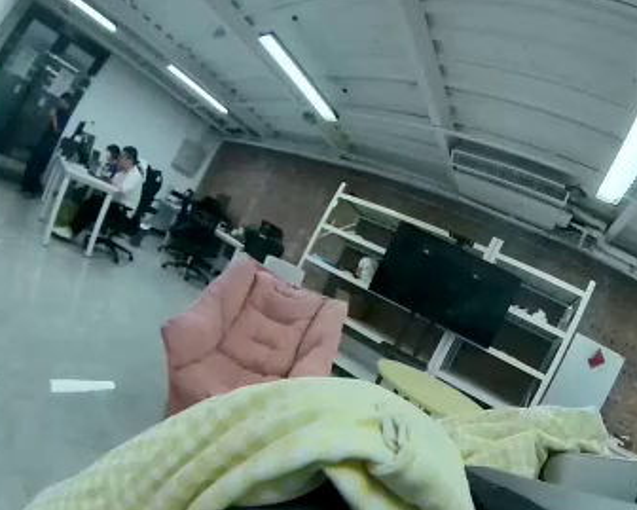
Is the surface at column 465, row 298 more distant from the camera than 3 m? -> no
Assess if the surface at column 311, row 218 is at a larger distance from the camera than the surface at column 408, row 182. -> yes
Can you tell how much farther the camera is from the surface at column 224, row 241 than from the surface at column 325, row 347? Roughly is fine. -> approx. 3.7 m
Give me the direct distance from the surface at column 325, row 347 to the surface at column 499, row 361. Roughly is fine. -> approx. 2.3 m
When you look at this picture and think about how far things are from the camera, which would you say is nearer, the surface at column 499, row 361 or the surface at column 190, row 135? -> the surface at column 499, row 361
